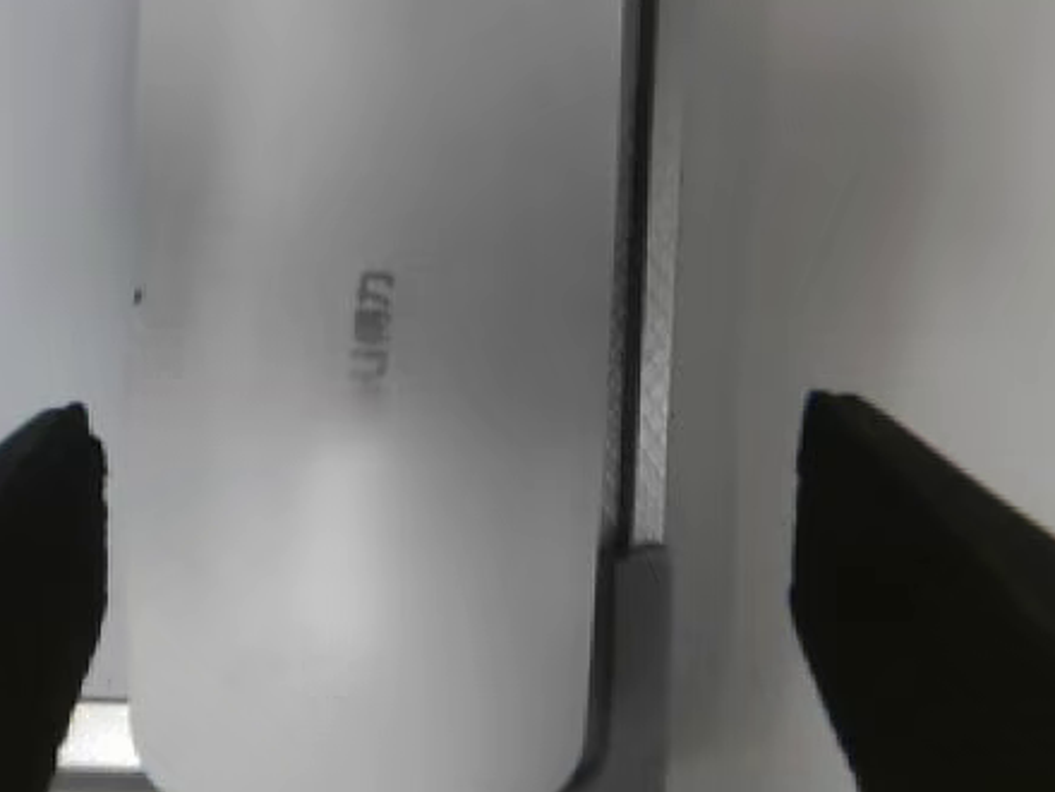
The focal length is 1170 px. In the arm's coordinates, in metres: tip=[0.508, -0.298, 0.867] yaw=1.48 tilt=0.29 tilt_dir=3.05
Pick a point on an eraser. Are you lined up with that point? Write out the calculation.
Eraser: at (370, 325)
Where the gripper would land: (442, 396)
Offset right in the picture ≈ -0.010 m
Offset up in the picture ≈ 0.009 m
Picture right, in the arm's axes = (cos(yaw), sin(yaw)) = (cos(1.48), sin(1.48)) = (0.091, 0.996)
Picture up, in the arm's axes = (-sin(yaw), cos(yaw)) = (-0.996, 0.091)
Move = offset right * picture right + offset up * picture up = -0.010 * (0.091, 0.996) + 0.009 * (-0.996, 0.091) = (-0.010, -0.009) m
New position = tip + move = (0.508, -0.298) + (-0.010, -0.009) = (0.498, -0.307) m
Length of the move = sqrt((-0.010)^2 + (-0.009)^2) = 0.013 m
Lined up (within 0.02 m)? 0.013 < 0.02, so yes
